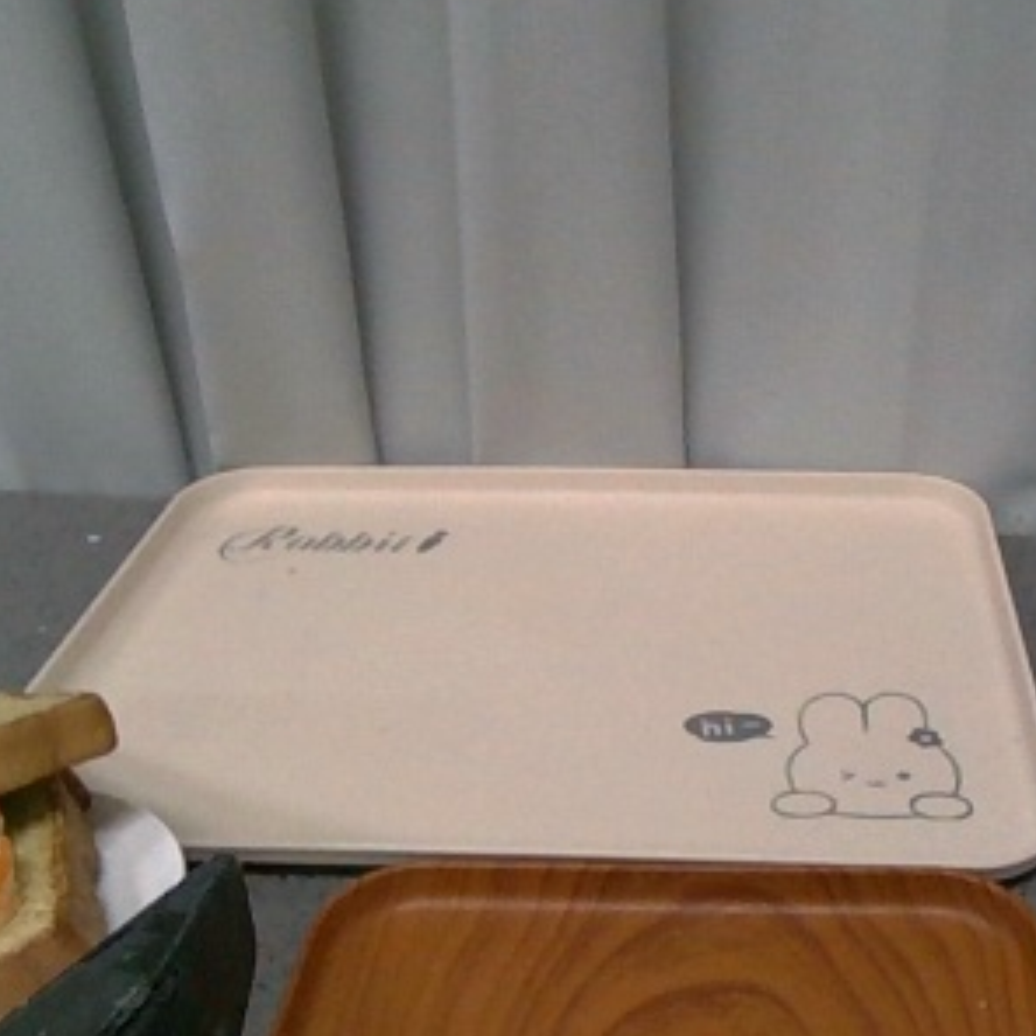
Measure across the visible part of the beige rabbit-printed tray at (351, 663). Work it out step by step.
Physical size ~ 37.9 cm
Opposite edges: (51, 659), (1030, 674)
Size in pixels = sqrt((1030 - 51)**2 + (674 - 659)**2) = 979 px
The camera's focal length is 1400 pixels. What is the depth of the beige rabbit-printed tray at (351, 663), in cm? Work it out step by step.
Distance from the camera = focal length * physical size / size in pixels = 1400 * 37.9 / 979 = 54.2 cm
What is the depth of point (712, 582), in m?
0.60
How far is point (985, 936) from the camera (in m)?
0.42
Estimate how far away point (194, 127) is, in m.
0.57
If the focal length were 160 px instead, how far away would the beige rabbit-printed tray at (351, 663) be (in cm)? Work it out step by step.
Distance from the camera = focal length * physical size / size in pixels = 160 * 37.9 / 979 = 6.2 cm
